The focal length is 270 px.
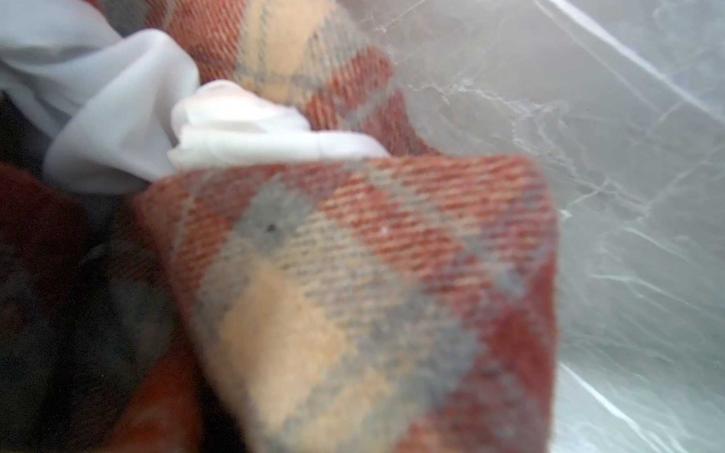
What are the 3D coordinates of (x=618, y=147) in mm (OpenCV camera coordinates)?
(122, -36, 134)

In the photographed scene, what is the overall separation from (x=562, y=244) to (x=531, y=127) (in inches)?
2.33

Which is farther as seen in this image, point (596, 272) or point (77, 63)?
point (596, 272)

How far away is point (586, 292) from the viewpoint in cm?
13.4

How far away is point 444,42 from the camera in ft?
0.56

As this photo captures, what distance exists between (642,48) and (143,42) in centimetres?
20.4

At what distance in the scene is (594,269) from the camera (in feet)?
0.44

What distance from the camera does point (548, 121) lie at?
5.74 inches

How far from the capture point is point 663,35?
131mm

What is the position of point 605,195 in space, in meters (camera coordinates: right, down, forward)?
(0.115, -0.014, 0.134)

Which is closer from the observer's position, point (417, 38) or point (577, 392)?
point (577, 392)

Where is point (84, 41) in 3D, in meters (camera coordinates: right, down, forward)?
(-0.065, -0.041, 0.060)

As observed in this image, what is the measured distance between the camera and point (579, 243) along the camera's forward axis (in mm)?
136

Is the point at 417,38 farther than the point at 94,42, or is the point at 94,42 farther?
the point at 417,38

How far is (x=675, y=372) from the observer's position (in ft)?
0.39

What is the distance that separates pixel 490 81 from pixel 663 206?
0.10m

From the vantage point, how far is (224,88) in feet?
0.23

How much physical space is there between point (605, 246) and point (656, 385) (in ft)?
0.18

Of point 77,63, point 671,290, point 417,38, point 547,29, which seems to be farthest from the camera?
point 417,38

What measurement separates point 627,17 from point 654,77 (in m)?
0.03

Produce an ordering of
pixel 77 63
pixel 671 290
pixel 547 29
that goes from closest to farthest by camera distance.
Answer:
1. pixel 77 63
2. pixel 671 290
3. pixel 547 29

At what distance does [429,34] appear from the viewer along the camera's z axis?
17.6 cm

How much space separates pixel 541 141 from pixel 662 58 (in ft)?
0.19
